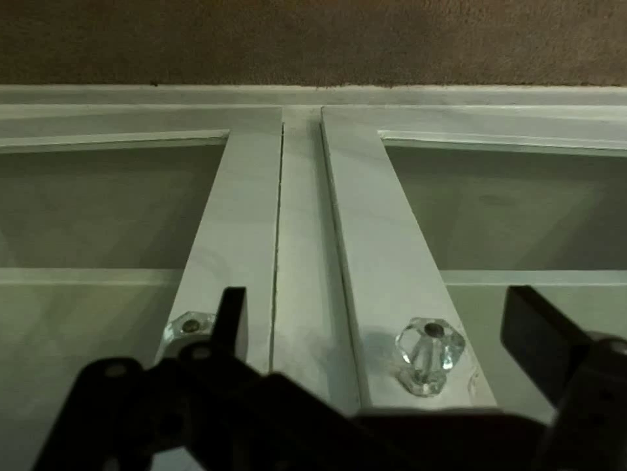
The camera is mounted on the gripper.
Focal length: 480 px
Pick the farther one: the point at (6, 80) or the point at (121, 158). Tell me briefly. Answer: The point at (6, 80) is the more distant one.
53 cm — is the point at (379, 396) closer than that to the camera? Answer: Yes
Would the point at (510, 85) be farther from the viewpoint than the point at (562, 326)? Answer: Yes
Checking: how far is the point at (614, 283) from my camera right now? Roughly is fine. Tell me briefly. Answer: About 40 cm from the camera.
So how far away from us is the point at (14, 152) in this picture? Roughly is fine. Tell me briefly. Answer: Depth: 54 cm.
